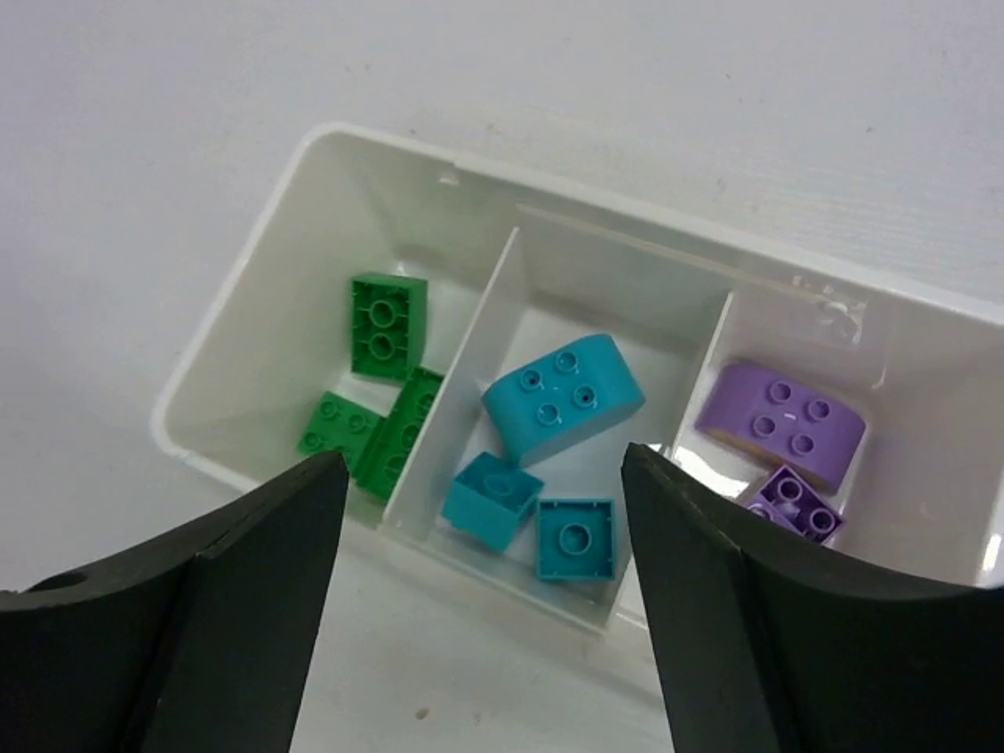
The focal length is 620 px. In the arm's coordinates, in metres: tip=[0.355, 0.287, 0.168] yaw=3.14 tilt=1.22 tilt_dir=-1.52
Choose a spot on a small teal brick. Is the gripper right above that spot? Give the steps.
Small teal brick: pixel (493, 494)
Spot straight below the gripper: (539, 517)
Error right in the picture ≈ -0.019 m
Error up in the picture ≈ 0.009 m
Picture right, in the arm's axes = (cos(yaw), sin(yaw)) = (cos(3.14), sin(3.14)) = (-1.000, 0.002)
Picture up, in the arm's axes = (-sin(yaw), cos(yaw)) = (-0.002, -1.000)
Move = error right * picture right + error up * picture up = -0.019 * (-1.000, 0.002) + 0.009 * (-0.002, -1.000) = (0.019, -0.009) m
Goal = tip + move = (0.355, 0.287) + (0.019, -0.009) = (0.374, 0.278) m
Length of the move = sqrt(0.019^2 + (-0.009)^2) = 0.021 m
Lined up (within 0.02 m)? 0.021 >= 0.02, so no
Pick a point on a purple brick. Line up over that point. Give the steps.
Purple brick: pixel (761, 411)
Spot straight below the gripper: (539, 517)
Error right in the picture ≈ 0.092 m
Error up in the picture ≈ 0.039 m
Picture right, in the arm's axes = (cos(yaw), sin(yaw)) = (cos(3.14), sin(3.14)) = (-1.000, 0.002)
Picture up, in the arm's axes = (-sin(yaw), cos(yaw)) = (-0.002, -1.000)
Move = error right * picture right + error up * picture up = 0.092 * (-1.000, 0.002) + 0.039 * (-0.002, -1.000) = (-0.092, -0.039) m
Goal = tip + move = (0.355, 0.287) + (-0.092, -0.039) = (0.263, 0.248) m
Length of the move = sqrt((-0.092)^2 + (-0.039)^2) = 0.100 m
Lined up to begin with (within 0.02 m)? 0.100 >= 0.02, so no
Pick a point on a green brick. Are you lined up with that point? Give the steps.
Green brick: pixel (388, 301)
Spot straight below the gripper: (539, 517)
Error right in the picture ≈ -0.066 m
Error up in the picture ≈ 0.099 m
Picture right, in the arm's axes = (cos(yaw), sin(yaw)) = (cos(3.14), sin(3.14)) = (-1.000, 0.002)
Picture up, in the arm's axes = (-sin(yaw), cos(yaw)) = (-0.002, -1.000)
Move = error right * picture right + error up * picture up = -0.066 * (-1.000, 0.002) + 0.099 * (-0.002, -1.000) = (0.066, -0.099) m
Goal = tip + move = (0.355, 0.287) + (0.066, -0.099) = (0.421, 0.188) m
Length of the move = sqrt(0.066^2 + (-0.099)^2) = 0.119 m
Lined up (within 0.02 m)? 0.119 >= 0.02, so no
